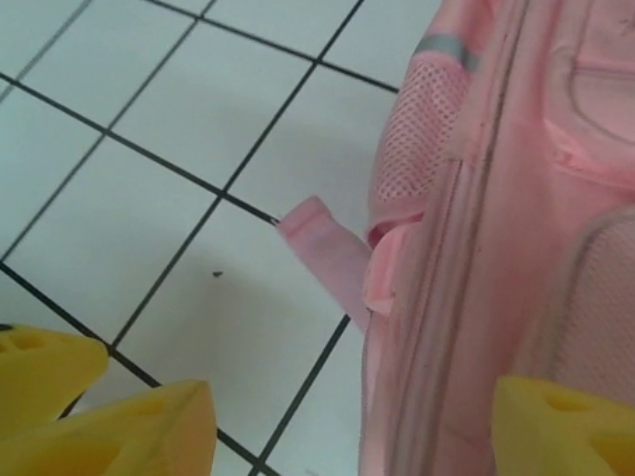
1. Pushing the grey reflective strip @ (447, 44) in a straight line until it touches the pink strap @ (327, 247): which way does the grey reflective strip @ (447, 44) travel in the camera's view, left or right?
left
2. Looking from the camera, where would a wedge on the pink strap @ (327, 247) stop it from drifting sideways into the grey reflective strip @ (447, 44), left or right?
right
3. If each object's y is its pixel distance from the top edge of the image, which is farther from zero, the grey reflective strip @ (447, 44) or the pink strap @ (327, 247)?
the pink strap
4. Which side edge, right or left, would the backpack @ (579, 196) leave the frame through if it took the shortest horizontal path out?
right
